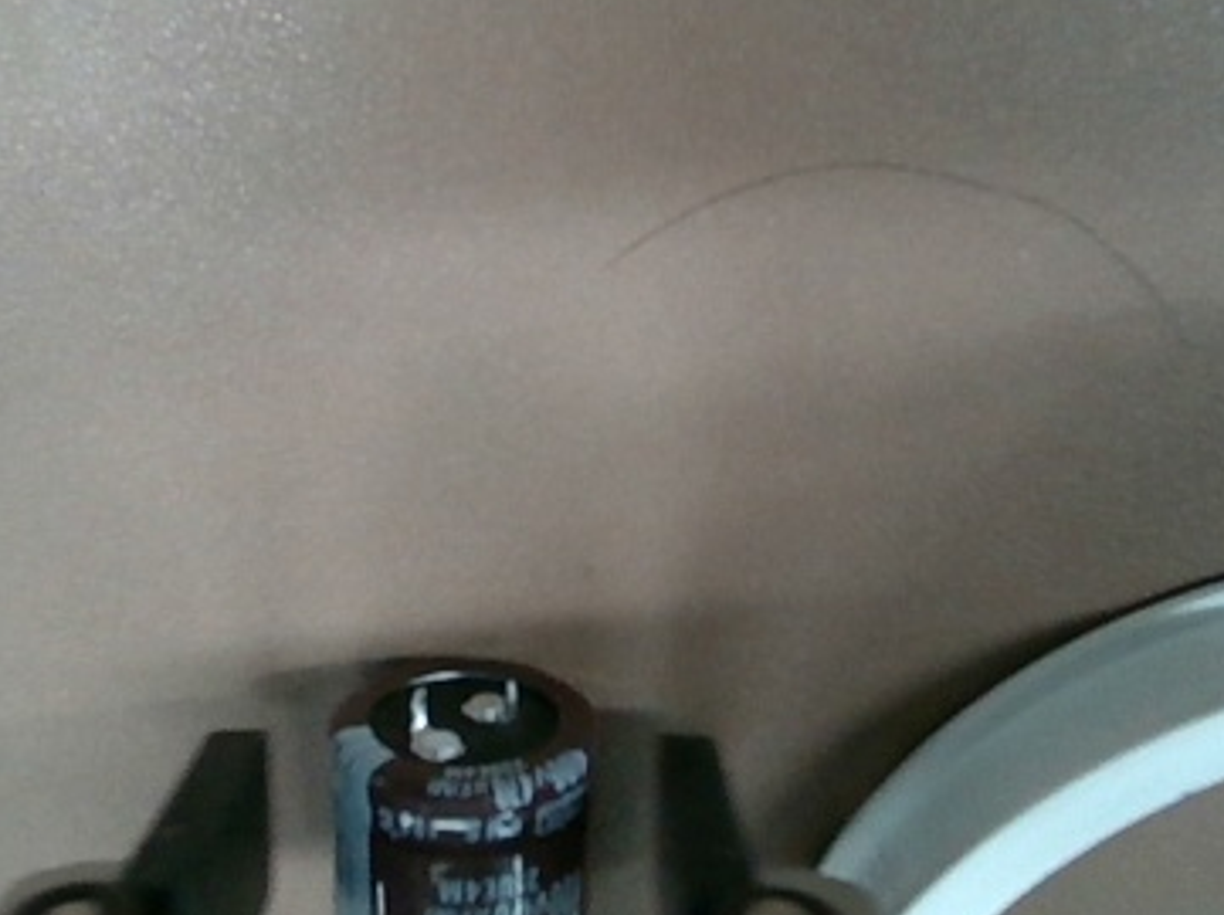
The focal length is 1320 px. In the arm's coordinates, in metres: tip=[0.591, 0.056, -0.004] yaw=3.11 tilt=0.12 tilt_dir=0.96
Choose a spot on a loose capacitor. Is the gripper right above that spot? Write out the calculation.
Loose capacitor: pixel (466, 899)
Spot straight below the gripper: (457, 850)
Offset right in the image ≈ 0.005 m
Offset up in the image ≈ 0.010 m (measured in the arm's xy plane; from this camera angle, the point appears below the landing spot)
Image right, in the arm's axes = (cos(yaw), sin(yaw)) = (cos(3.11), sin(3.11)) = (-1.000, 0.032)
Image up, in the arm's axes = (-sin(yaw), cos(yaw)) = (-0.032, -1.000)
Move = offset right × image right + offset up × image up = 0.005 × (-1.000, 0.032) + 0.010 × (-0.032, -1.000) = (-0.005, -0.010) m
Target = tip + move = (0.591, 0.056) + (-0.005, -0.010) = (0.586, 0.046) m
Distance to move = √((-0.005)² + (-0.010)²) = 0.011 m
Lined up (within 0.02 m)? 0.011 < 0.02, so yes
